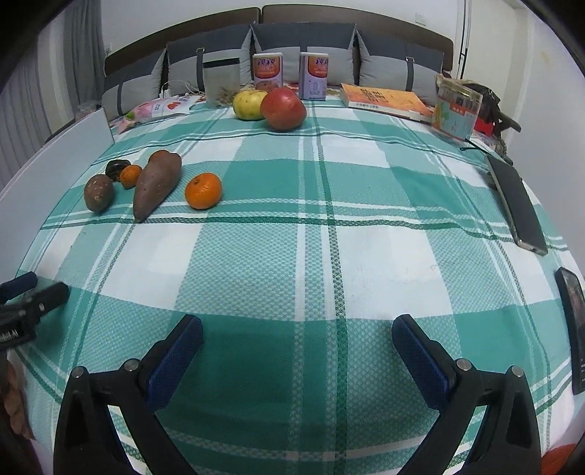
Operator: Do you think the book @ column 384, row 99 or the dark round fruit @ column 117, row 169 is closer to the camera?
Robot: dark round fruit
Operator: How far away does the spot at pixel column 339, row 198 sit from the point where this was shot? Report lengths in cm. Leave out the unit.
Robot: 18.9
Operator: At what distance from the camera does the red apple @ column 283, row 109 appear? Report lengths in cm. Leave out the unit.
Robot: 25.3
Operator: What's the depth of the spot at pixel column 375, row 405 in this frame? Report lengths in cm. Leave out the unit.
Robot: 8.8
Operator: What depth would a depth sensor at the camera report for the yellow apple @ column 249, row 104? Report lengths in cm. Leave out the unit.
Robot: 30.0
Operator: the depth at the mandarin @ column 203, row 190? Report lengths in cm. Leave out the unit.
Robot: 16.6
